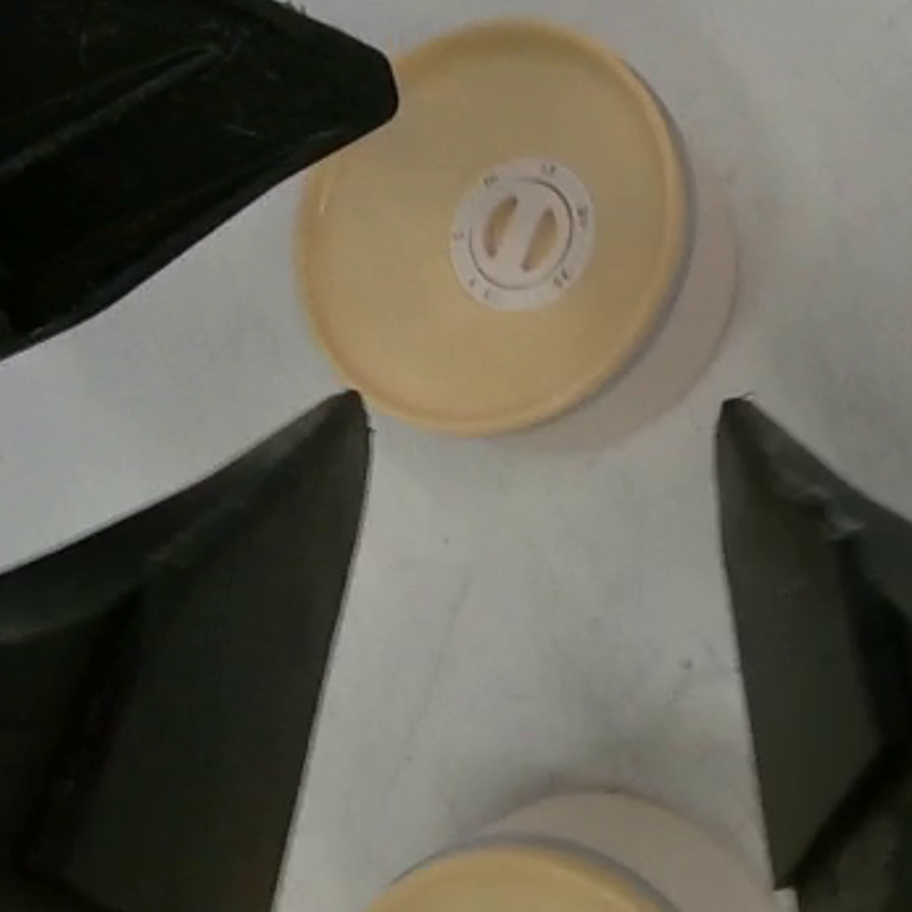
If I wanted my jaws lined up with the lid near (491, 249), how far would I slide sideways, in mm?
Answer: 19 mm to the left, more or less.
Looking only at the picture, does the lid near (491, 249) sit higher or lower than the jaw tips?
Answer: The lid near (491, 249) is higher in the picture.
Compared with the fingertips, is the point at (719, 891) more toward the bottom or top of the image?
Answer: The point at (719, 891) is closer to the bottom edge than the fingertips.
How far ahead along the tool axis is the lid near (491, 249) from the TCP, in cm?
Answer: 10.5 cm or so.
